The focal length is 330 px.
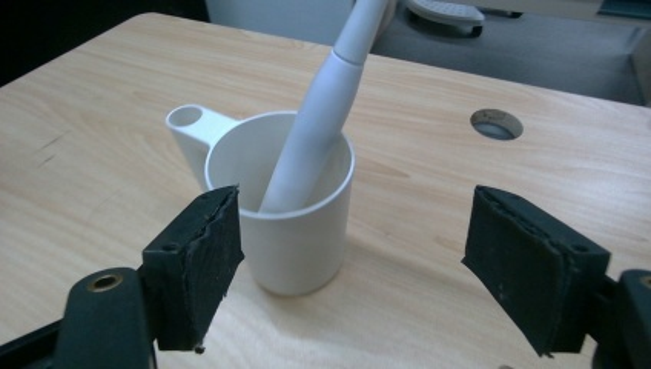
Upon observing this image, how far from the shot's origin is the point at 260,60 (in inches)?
16.63

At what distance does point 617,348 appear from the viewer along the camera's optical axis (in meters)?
0.06

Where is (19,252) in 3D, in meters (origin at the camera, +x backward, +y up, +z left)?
(-0.249, -0.052, 0.230)

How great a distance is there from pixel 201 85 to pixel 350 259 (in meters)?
0.28

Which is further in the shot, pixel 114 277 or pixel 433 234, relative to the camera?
pixel 433 234

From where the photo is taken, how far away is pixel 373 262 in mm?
236

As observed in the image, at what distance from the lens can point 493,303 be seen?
21.4cm

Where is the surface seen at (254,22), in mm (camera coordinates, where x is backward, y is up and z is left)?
(-1543, 750, 329)

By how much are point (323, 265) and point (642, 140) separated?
0.33 m

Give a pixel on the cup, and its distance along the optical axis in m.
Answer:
(297, 231), 0.161 m

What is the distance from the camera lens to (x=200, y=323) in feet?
0.23

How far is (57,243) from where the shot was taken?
0.832 ft

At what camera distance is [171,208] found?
273 millimetres

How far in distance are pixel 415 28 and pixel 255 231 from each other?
1.82 metres

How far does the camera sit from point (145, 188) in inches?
11.35

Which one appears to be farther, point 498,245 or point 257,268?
point 257,268

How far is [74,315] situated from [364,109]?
0.32 meters

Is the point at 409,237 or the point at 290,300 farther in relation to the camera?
the point at 409,237
